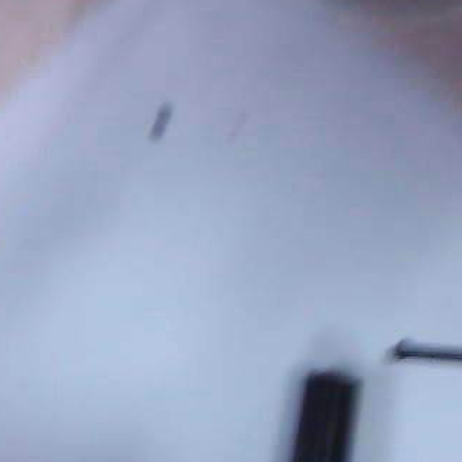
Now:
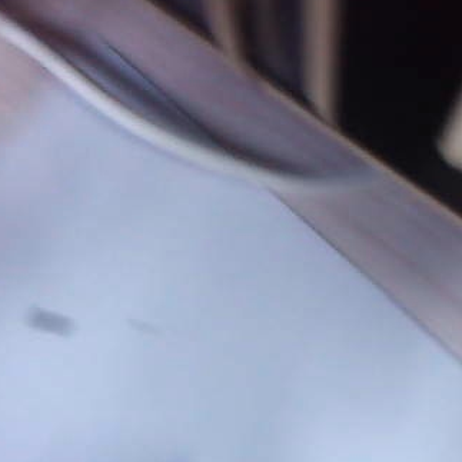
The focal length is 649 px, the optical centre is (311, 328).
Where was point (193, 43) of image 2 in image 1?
out of view
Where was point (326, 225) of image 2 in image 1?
[387, 36]
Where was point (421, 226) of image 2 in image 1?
out of view
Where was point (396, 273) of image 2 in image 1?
[448, 80]
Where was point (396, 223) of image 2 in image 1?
[450, 35]
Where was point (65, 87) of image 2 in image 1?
out of view
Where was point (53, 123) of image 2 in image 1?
out of view
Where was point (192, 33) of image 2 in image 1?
out of view
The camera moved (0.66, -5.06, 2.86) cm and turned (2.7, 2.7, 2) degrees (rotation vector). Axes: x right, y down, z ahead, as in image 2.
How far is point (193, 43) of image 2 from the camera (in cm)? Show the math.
Match in image 1: out of view, so can't triangulate
Estimated depth ≈ 16.9 cm
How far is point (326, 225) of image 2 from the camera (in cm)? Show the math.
Match in image 1: (387, 36)
Lens distortion: small
Corrected for the turn = (387, 36) rotated by (-2.7, -2.7, -2) degrees = (346, 71)
Shift in y = 71 − 225 = -154 px
Pixels from centre = 71 − 328 = -257 px
Depth = (focal length × move down − pixels from centre × move ahead) / shift = (649 × (-5.06) − (-257) × 2.86) / (-154) = (-3283.94 − (-735.02)) / (-154) = -2548.92 / (-154) = 16.6 cm
